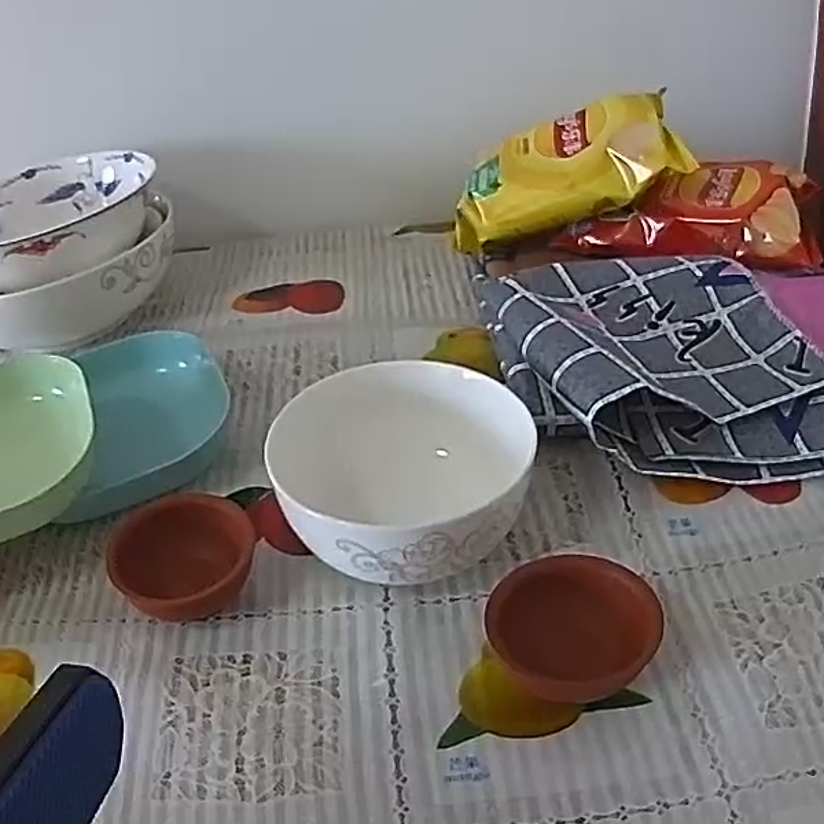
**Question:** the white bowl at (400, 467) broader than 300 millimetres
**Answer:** no

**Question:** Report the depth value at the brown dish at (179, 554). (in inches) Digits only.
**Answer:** 15.3

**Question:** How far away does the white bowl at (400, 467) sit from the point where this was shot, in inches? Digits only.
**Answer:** 16.8

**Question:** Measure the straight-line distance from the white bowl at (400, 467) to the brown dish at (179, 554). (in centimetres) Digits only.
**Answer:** 11.9

